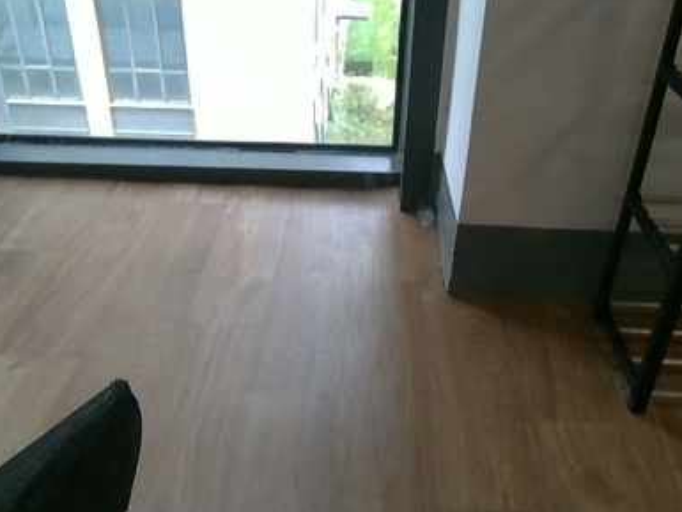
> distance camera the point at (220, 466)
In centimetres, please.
The camera's distance to the point at (220, 466) comes out to 73.3cm.
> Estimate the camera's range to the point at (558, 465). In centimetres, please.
In camera coordinates, the point at (558, 465) has a depth of 73.4cm.
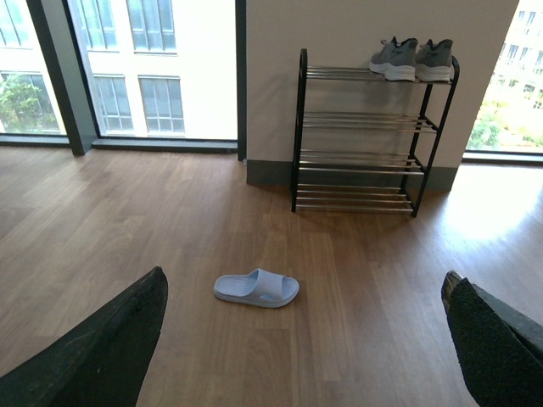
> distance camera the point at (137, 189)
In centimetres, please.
The camera's distance to the point at (137, 189) comes out to 136.5cm.
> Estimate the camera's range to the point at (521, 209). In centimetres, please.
In camera coordinates, the point at (521, 209) has a depth of 127.1cm.
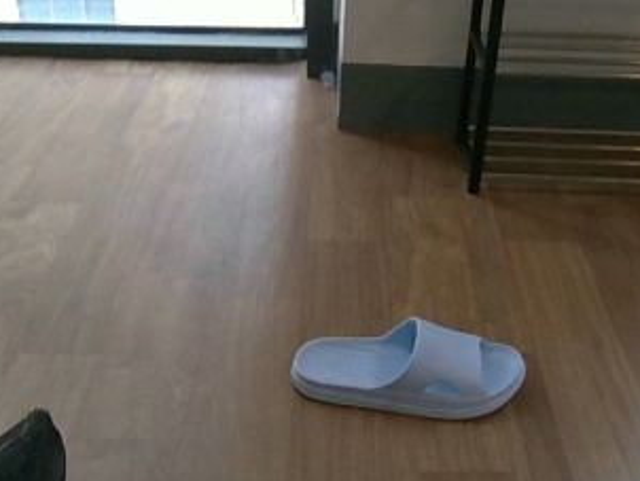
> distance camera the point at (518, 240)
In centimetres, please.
The camera's distance to the point at (518, 240) comes out to 112.7cm.
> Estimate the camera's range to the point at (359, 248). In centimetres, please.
In camera coordinates, the point at (359, 248) has a depth of 110.8cm.
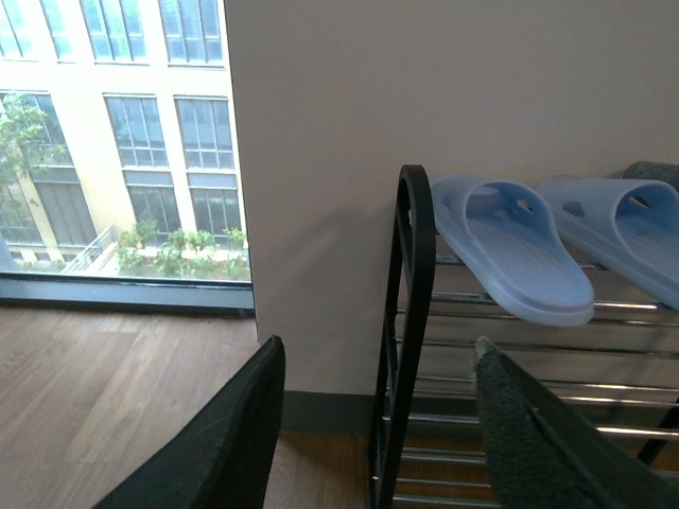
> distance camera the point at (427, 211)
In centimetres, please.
The camera's distance to the point at (427, 211) comes out to 32.7cm.
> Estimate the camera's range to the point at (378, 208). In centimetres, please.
In camera coordinates, the point at (378, 208) has a depth of 51.5cm.
